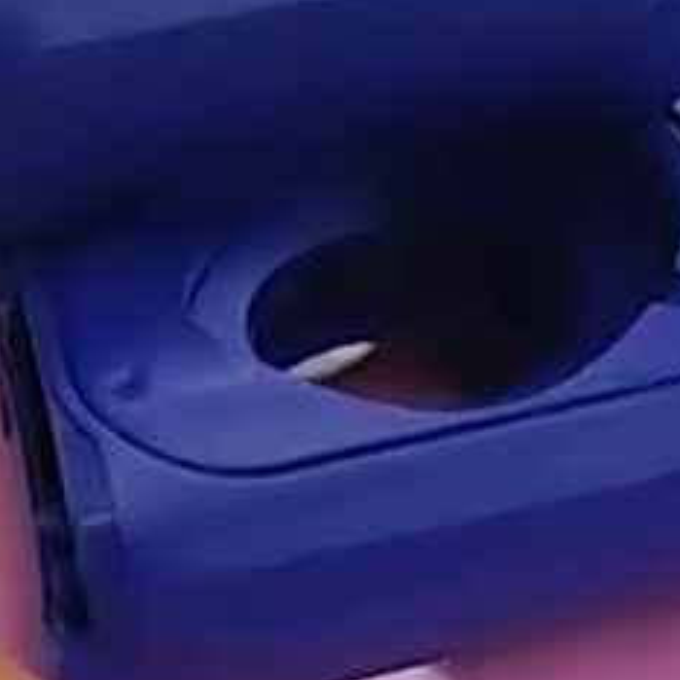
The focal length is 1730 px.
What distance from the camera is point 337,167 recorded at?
1.663 ft

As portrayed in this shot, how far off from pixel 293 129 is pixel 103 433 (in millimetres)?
114

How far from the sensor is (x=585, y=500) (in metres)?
0.43

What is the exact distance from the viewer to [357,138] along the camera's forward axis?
496mm

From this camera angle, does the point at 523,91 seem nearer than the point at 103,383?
No

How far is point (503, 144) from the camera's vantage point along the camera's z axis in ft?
1.68

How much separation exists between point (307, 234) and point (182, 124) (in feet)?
0.26

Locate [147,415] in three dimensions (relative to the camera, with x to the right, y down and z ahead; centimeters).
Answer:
(-4.7, 1.9, 42.6)

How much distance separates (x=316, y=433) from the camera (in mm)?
424

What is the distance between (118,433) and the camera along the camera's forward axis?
1.377 ft

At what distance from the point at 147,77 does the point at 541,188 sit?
0.485 feet

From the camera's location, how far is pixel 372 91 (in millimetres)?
476

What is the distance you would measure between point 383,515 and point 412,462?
0.01m

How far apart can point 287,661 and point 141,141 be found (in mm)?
143

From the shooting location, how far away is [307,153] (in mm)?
498

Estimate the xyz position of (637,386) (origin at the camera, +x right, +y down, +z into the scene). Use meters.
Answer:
(0.074, 0.011, 0.438)

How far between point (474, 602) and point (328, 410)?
64 millimetres

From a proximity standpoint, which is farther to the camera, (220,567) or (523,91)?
(523,91)

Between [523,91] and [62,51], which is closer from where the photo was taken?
[62,51]

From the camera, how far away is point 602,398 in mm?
436

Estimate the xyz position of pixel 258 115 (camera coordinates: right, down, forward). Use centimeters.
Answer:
(-2.2, -6.2, 47.4)
